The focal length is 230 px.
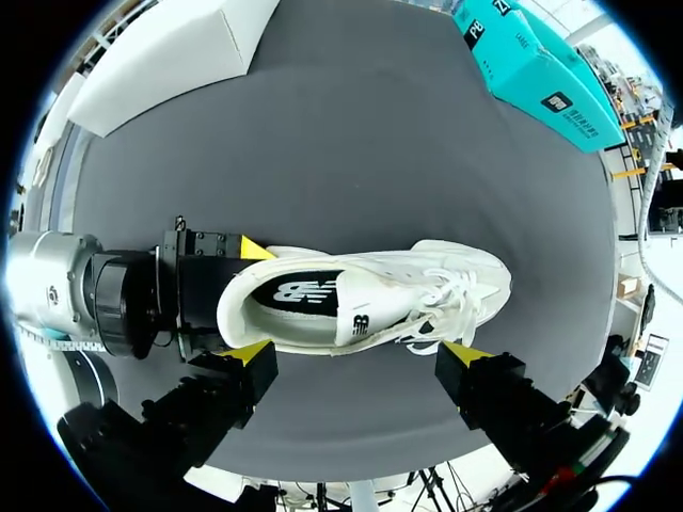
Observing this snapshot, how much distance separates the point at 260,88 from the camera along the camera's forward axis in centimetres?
21.1

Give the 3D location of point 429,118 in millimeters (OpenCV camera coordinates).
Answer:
(95, -191, 243)

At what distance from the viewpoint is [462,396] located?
0.073 meters

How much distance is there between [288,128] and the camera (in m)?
0.222

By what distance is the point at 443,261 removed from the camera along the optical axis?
17.3 centimetres

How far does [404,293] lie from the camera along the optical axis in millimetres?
147

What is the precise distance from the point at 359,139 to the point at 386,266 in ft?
0.561

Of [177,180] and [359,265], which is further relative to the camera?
[177,180]

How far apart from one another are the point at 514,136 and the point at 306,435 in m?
0.572

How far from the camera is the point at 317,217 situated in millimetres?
233

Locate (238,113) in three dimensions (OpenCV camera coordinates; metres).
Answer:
(-0.153, -0.191, 0.211)

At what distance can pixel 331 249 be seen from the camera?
0.237m

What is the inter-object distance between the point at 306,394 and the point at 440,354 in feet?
0.692

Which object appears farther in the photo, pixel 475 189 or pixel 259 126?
pixel 475 189

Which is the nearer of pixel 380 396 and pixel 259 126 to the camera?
pixel 259 126

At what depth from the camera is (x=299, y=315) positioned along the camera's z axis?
0.202 m

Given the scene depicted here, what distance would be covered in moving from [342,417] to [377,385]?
0.070 metres

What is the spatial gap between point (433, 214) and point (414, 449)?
0.369 metres

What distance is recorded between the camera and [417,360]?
0.257m

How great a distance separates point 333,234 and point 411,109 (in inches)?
7.74

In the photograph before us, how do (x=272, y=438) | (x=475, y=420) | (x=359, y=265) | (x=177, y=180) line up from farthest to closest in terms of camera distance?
(x=272, y=438), (x=177, y=180), (x=359, y=265), (x=475, y=420)

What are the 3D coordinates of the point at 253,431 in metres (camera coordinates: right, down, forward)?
(-0.153, 0.249, 0.233)

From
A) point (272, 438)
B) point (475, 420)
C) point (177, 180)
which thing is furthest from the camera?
point (272, 438)
